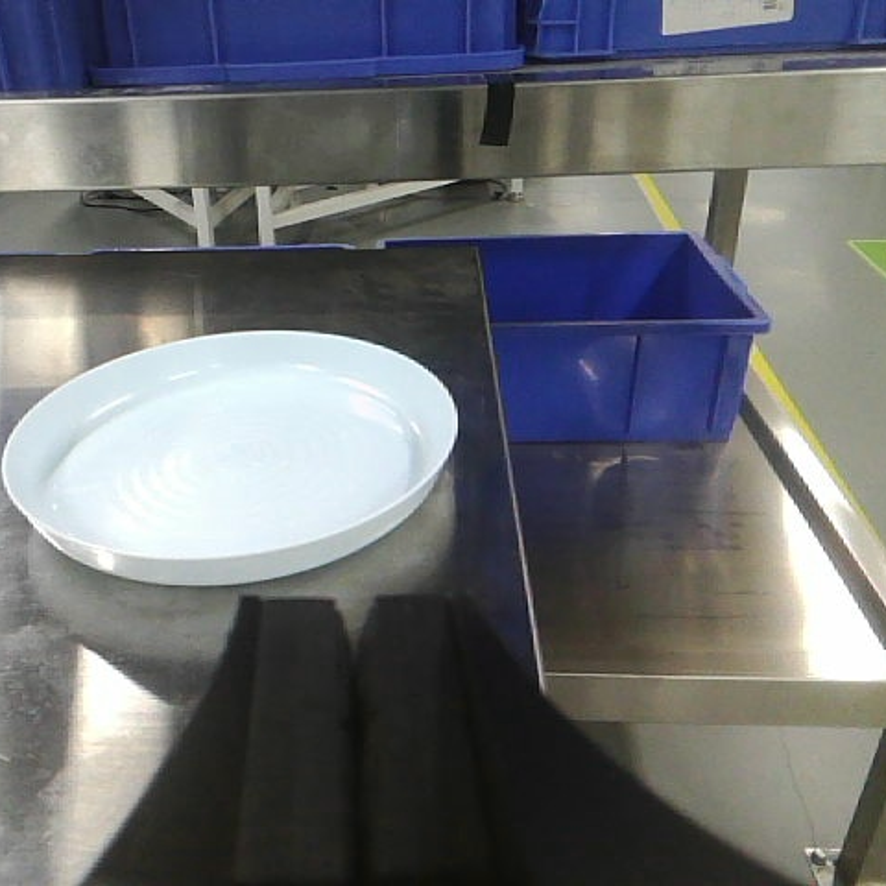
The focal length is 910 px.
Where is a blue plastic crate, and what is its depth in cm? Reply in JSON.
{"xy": [161, 41], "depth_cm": 73.4}
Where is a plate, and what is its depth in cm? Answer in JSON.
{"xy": [240, 456], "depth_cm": 39.0}
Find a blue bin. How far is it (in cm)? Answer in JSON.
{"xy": [621, 331], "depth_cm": 110.3}
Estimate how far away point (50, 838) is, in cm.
23.7
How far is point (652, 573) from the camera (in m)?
0.97
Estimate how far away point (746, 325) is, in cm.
106.4
